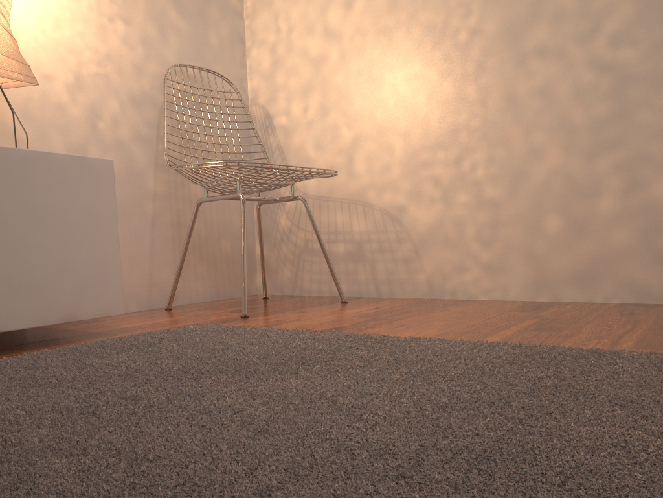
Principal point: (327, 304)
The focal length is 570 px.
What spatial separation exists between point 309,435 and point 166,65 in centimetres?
193

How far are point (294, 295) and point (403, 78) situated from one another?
3.16 ft

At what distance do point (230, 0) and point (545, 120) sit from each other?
1.41 metres

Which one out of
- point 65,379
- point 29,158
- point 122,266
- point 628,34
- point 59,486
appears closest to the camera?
point 59,486

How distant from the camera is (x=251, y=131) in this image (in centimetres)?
250

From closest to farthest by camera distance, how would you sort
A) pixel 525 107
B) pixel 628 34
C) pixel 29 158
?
pixel 29 158 → pixel 628 34 → pixel 525 107

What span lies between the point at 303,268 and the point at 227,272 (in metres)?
0.32

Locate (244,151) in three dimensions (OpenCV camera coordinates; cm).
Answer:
(-36, -66, 247)

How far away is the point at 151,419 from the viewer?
643 millimetres

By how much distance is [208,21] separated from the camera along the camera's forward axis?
7.49 feet

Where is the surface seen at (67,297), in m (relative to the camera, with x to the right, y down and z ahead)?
(-0.61, -0.02, 1.33)

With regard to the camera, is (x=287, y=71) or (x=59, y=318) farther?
(x=287, y=71)

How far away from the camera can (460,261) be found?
2.02 metres

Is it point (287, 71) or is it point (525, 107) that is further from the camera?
point (287, 71)

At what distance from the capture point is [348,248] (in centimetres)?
228

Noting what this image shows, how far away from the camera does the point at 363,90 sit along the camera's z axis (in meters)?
2.17

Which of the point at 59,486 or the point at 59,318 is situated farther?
the point at 59,318

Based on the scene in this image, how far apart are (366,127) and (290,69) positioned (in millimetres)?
449

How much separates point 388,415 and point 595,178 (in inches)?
56.9

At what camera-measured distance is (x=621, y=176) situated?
1713mm

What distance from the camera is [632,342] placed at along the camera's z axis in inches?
43.6

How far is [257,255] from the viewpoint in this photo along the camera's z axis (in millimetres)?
2554

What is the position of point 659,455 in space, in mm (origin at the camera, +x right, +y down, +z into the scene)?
(286, 130, 492)
